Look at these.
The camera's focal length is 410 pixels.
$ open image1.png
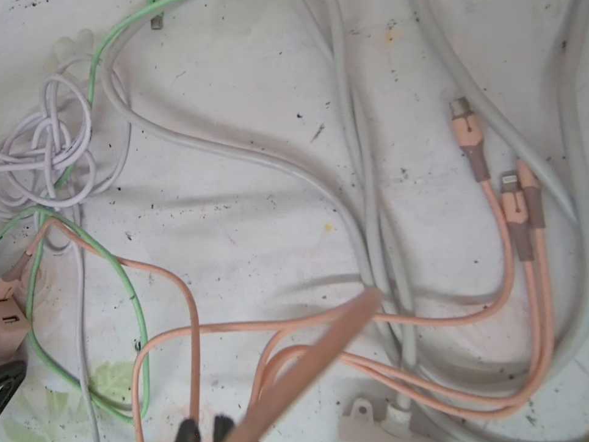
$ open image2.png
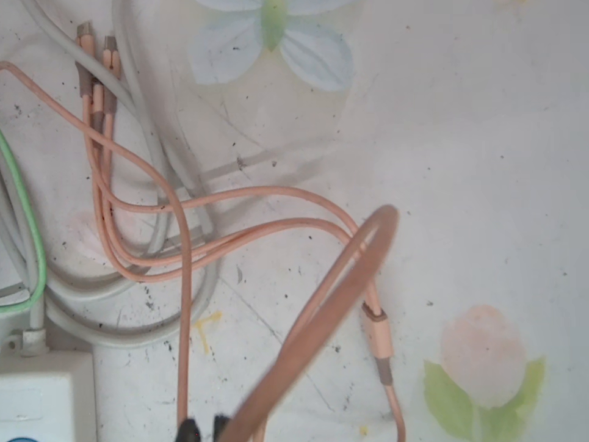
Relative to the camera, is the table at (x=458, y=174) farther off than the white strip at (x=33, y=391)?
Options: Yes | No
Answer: Yes
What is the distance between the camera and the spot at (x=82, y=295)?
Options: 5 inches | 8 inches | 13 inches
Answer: 8 inches
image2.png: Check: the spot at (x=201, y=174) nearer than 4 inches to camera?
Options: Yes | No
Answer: No
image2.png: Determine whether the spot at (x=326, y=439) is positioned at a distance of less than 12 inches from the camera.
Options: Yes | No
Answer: Yes
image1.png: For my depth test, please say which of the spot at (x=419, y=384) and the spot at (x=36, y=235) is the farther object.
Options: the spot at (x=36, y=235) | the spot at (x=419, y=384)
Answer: the spot at (x=36, y=235)
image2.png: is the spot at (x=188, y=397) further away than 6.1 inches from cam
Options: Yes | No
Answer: Yes
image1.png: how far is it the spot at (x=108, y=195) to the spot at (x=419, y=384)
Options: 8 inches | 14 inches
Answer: 8 inches
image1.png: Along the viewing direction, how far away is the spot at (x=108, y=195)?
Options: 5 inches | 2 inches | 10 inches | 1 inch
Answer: 10 inches
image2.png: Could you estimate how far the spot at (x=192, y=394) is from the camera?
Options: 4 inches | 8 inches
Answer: 8 inches
